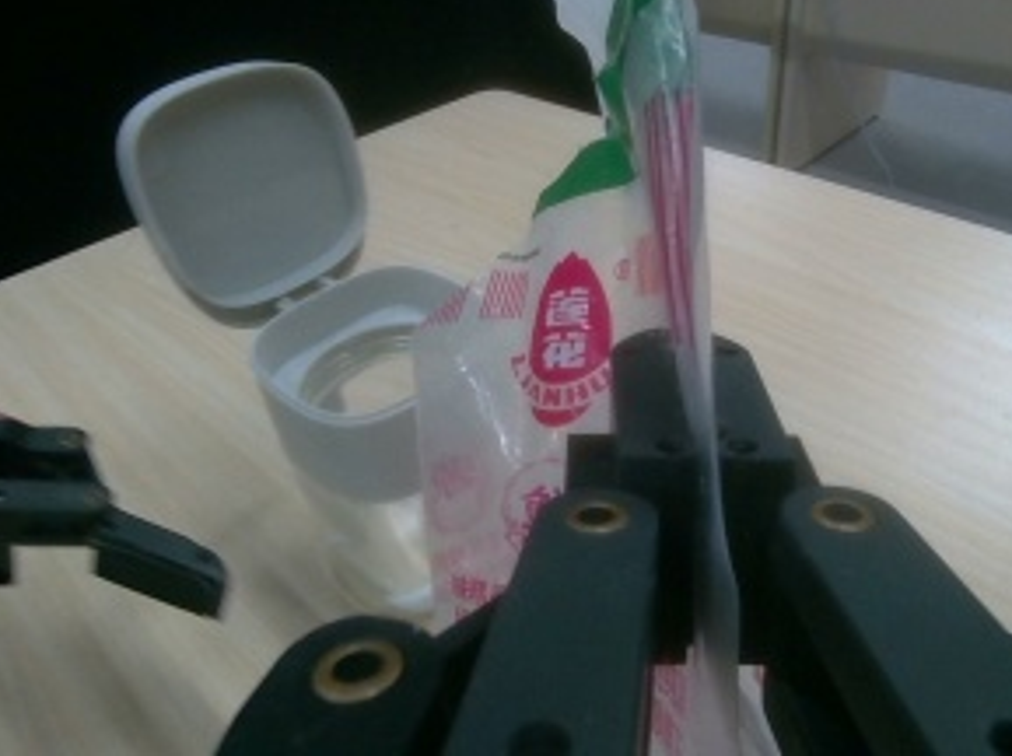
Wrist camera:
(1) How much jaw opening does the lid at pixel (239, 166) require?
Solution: about 77 millimetres
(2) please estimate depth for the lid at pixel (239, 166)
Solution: about 247 millimetres
